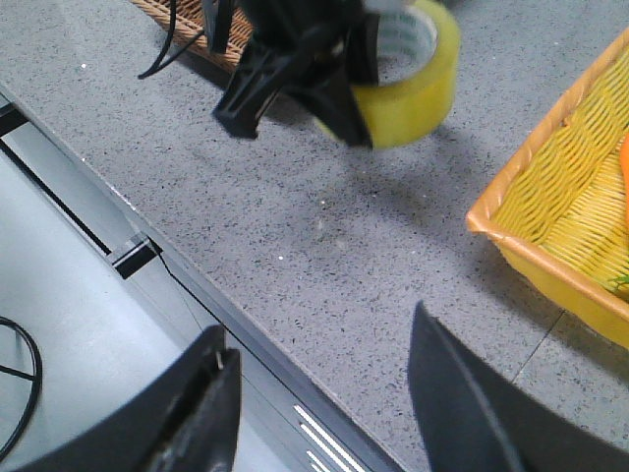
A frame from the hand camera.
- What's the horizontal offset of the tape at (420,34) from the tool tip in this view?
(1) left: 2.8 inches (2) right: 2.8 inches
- 2
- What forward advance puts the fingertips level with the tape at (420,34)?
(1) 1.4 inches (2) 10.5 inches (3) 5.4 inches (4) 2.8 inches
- 2
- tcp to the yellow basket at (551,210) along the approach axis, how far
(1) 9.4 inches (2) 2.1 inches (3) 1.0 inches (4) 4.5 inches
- 1
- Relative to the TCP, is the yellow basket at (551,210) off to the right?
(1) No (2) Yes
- 2
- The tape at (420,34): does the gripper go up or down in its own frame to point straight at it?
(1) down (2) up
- 2
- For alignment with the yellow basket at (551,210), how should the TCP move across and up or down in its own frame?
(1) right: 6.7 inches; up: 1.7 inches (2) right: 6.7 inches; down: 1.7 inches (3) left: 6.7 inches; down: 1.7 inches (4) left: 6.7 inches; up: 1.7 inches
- 2
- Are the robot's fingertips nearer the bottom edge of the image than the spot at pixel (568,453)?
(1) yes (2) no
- 2
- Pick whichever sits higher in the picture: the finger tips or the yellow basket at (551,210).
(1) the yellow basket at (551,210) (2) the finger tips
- 1
